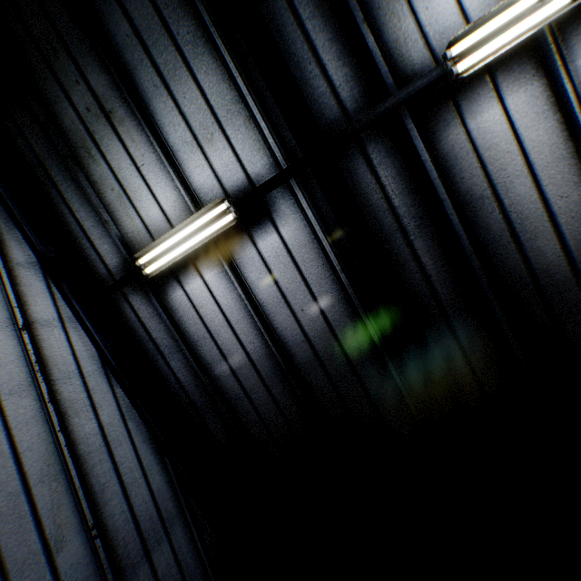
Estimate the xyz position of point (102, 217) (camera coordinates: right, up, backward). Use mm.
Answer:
(-2953, 1146, -4555)

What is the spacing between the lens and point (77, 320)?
4.54 meters

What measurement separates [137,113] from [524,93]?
187 inches

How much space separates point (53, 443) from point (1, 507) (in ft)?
2.29

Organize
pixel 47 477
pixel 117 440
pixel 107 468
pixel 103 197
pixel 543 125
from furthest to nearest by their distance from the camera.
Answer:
pixel 103 197 → pixel 117 440 → pixel 107 468 → pixel 47 477 → pixel 543 125

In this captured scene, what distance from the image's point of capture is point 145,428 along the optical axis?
15.5ft

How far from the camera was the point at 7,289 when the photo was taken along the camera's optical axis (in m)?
3.91

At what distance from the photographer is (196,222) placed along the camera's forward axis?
151 inches

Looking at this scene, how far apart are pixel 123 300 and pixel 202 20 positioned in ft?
13.7

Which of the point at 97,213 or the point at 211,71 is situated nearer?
the point at 211,71

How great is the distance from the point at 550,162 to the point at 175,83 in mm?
4711

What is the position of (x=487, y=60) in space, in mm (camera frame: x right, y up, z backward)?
(1886, 2199, -2775)

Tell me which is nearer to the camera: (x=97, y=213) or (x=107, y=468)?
(x=107, y=468)

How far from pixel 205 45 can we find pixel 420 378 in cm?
499

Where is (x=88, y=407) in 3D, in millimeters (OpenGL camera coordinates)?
(-2871, -1658, -4129)

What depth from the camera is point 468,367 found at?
397cm

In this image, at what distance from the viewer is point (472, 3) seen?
10.0 feet

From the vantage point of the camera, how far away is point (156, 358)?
512 centimetres

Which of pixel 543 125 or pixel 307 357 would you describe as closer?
pixel 543 125

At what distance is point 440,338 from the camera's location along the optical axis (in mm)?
3961

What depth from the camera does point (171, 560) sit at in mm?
4176

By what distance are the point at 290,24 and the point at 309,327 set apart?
384 cm

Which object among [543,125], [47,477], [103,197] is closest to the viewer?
[543,125]
